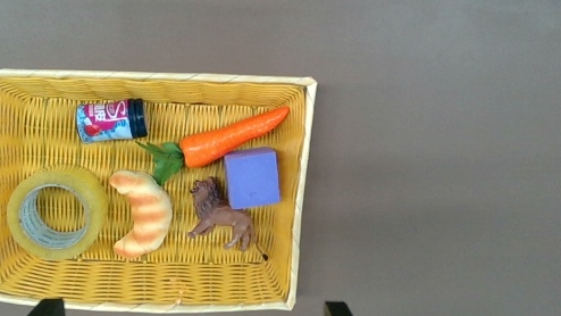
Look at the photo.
Prompt: Which is longer, physically speaking: the tape or the yellow basket at (22, 109)?
A: the tape
B: the yellow basket
Response: B

Prompt: In image coordinates, must the yellow basket at (22, 109) move up or down to reach the tape?
A: up
B: down
Response: B

Prompt: Using the tape as the anchor, which vertical direction in the image is the carrot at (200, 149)? Select up or down.
A: down
B: up
Response: B

Prompt: Going by the photo, to move the tape to where the carrot is, would you go right or left?
A: right
B: left
Response: A

Prompt: Which direction, right or left, gets the yellow basket at (22, 109) over to the carrot?
A: right
B: left
Response: A

